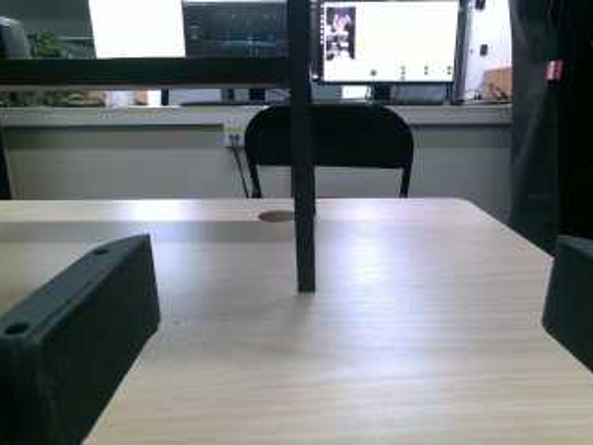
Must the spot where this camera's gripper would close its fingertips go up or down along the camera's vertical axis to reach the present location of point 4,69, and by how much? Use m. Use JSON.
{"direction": "up", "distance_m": 0.113}

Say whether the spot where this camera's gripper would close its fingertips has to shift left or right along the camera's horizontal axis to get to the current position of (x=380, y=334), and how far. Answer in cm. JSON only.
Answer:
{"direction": "right", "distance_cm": 4.2}

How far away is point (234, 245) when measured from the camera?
42.5cm

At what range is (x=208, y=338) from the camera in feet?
0.867

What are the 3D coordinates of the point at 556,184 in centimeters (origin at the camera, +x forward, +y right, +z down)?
(119.4, 79.5, -11.6)

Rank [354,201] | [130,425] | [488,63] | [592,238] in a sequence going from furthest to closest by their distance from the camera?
[488,63] → [592,238] → [354,201] → [130,425]

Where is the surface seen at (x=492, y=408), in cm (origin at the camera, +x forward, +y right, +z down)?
(19.9, 9.9, 9.4)

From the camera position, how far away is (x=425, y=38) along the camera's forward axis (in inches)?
65.42

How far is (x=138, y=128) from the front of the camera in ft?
5.115

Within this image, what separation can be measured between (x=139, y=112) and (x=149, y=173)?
23.3 cm

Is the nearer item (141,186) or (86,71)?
(86,71)

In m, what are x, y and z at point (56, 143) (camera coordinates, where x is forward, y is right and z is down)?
(1.575, -0.918, -0.302)

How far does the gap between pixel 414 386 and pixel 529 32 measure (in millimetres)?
1314

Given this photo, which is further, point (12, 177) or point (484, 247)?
point (12, 177)

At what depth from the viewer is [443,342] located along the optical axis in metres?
0.254

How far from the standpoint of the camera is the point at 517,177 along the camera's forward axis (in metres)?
1.270

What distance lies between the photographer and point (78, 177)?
1.609 meters

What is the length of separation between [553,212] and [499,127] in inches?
15.95

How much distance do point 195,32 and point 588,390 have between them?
1895mm

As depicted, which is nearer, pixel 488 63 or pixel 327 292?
pixel 327 292

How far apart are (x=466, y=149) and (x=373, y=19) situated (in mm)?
682

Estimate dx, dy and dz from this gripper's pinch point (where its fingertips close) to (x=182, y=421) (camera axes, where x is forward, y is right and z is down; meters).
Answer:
(0.085, -0.068, 0.090)

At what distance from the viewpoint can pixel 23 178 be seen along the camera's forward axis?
1.613 metres

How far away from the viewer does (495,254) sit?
0.388 meters

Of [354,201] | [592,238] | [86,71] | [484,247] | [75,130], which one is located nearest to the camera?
[86,71]

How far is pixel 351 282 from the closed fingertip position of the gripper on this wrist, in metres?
0.233
